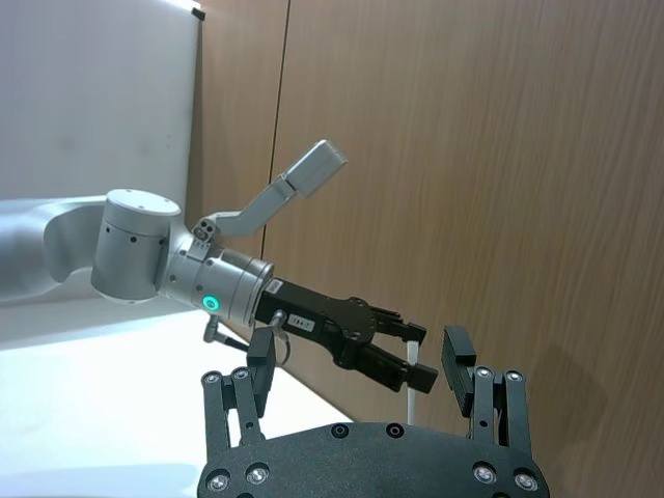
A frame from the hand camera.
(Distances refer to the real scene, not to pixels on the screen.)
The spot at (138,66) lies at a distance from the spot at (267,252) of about 50.7 cm.
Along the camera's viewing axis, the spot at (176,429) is 53.0 cm out.
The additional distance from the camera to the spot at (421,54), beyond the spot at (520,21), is 8.7 cm.
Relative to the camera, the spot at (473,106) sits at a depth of 44.7 cm.
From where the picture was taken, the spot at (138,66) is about 86.8 cm away.
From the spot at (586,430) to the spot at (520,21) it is 40.2 cm.
